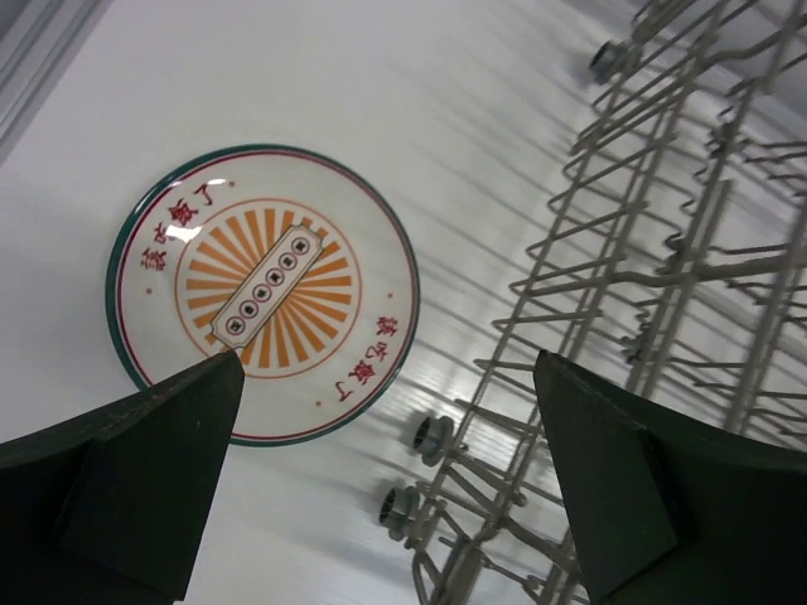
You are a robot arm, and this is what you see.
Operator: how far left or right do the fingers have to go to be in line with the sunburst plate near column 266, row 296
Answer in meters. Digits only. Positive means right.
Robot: -0.088
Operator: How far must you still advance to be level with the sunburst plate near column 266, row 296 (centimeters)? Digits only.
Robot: 13.7
